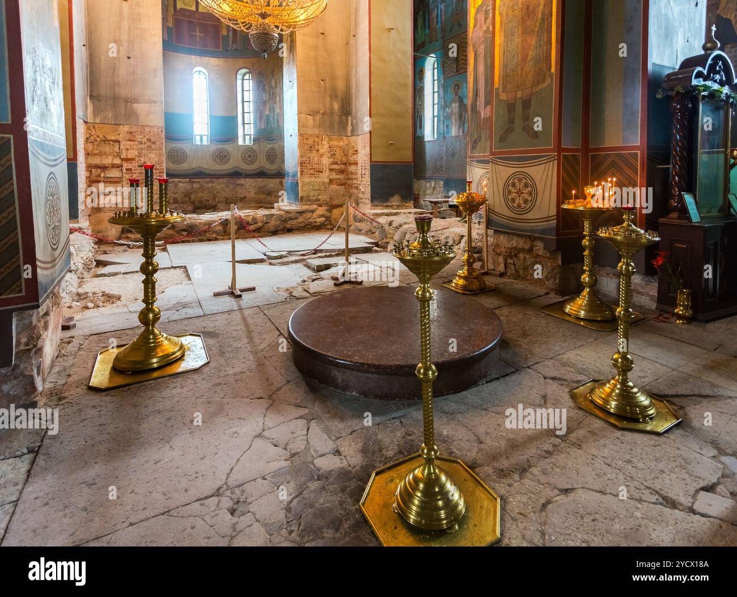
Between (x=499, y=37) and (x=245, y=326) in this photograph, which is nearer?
(x=245, y=326)

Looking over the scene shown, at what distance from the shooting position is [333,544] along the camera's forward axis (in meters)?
1.90

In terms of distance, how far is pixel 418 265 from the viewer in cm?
186

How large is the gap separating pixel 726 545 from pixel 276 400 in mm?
2478

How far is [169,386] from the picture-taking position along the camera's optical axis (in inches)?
133

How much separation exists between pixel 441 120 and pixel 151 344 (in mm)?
14566

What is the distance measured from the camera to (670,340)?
4137 millimetres

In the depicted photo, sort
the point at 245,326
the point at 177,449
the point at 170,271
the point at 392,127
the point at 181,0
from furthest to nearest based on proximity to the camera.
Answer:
the point at 181,0
the point at 392,127
the point at 170,271
the point at 245,326
the point at 177,449

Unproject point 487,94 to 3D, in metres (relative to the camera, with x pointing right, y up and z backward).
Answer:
(1.89, 3.25, -7.29)

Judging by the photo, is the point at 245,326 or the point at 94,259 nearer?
the point at 245,326

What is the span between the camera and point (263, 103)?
61.3ft

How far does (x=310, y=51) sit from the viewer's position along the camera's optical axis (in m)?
11.5

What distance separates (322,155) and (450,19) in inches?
289

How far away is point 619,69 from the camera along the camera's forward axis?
5113 mm

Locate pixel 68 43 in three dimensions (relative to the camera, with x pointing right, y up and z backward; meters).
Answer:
(-5.34, 4.52, -8.14)

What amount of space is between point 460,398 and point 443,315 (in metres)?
1.03

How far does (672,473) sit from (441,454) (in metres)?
1.16

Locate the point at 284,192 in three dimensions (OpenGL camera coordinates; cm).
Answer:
(-344, 432, -1869)

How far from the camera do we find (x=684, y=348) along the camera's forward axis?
155 inches

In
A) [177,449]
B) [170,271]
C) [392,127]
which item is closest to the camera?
[177,449]

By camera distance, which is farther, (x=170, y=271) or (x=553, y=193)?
(x=170, y=271)

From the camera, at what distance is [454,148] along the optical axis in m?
15.5

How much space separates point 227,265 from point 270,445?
211 inches
